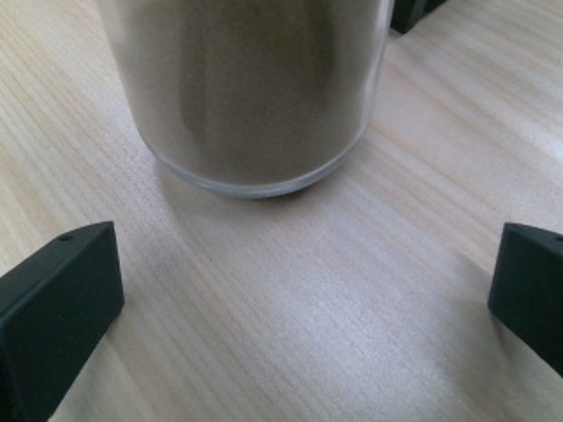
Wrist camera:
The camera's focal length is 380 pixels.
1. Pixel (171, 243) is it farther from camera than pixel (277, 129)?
Yes
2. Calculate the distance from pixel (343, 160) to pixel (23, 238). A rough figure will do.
0.12 metres
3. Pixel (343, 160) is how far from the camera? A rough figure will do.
0.15 metres
